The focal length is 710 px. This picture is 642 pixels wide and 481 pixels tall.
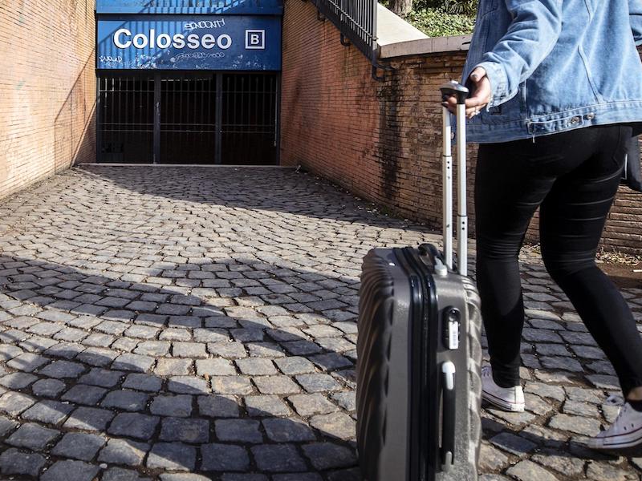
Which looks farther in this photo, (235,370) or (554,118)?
(235,370)

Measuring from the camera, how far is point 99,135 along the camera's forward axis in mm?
17869

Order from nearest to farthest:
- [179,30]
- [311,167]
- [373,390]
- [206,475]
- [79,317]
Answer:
[373,390]
[206,475]
[79,317]
[311,167]
[179,30]

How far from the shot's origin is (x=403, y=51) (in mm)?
8772

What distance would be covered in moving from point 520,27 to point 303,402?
69.7 inches

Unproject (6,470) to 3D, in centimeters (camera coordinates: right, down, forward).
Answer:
(-109, 80, 249)

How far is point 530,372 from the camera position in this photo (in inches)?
138

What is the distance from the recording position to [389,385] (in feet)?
6.56

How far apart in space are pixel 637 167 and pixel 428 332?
111 centimetres

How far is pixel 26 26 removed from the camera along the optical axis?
10738 millimetres

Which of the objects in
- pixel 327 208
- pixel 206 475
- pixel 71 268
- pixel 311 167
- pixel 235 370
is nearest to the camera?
pixel 206 475

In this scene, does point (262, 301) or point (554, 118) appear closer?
point (554, 118)

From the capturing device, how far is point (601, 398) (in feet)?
10.4

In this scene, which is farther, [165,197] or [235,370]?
[165,197]

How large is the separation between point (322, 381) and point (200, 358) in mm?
691

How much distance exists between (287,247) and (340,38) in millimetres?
5978

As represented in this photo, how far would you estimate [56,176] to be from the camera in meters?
12.6

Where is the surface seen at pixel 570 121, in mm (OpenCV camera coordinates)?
(818, -390, 2314)

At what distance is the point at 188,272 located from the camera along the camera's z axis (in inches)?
221

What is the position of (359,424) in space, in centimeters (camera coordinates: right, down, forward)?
(13, 59, 228)

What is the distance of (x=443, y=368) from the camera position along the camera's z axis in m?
1.96

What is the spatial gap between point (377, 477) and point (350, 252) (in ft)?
15.5

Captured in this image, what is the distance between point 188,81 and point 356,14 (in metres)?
8.75
